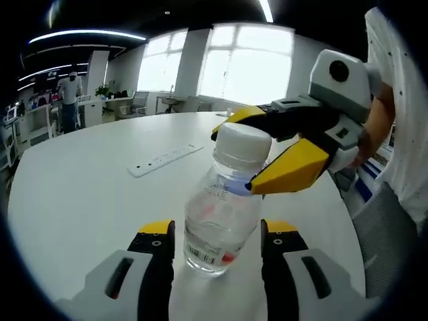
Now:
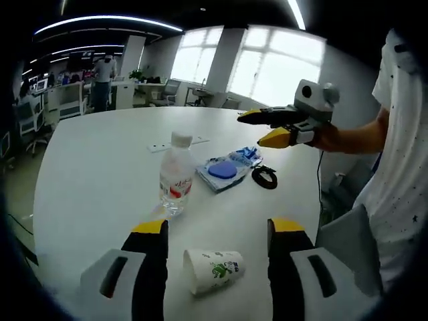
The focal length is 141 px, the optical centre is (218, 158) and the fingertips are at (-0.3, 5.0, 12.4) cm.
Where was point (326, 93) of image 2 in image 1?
[368, 74]
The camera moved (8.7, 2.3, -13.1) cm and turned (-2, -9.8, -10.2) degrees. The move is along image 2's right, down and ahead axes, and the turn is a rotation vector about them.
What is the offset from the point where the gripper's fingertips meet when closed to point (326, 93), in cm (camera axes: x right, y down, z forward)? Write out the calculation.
Match in image 1: (368, 74)
Lens distortion: too large to triangulate
Estimated depth ~ 17.4 cm
Right of the camera ~ 19.3 cm
Down from the camera ~ -11.7 cm
Offset = (right, down, depth) - fingertips = (19.3, -11.7, 17.4) - (-0.3, 5.0, 12.4) = (19.6, -16.7, 5.0) cm
Between the fingers? no
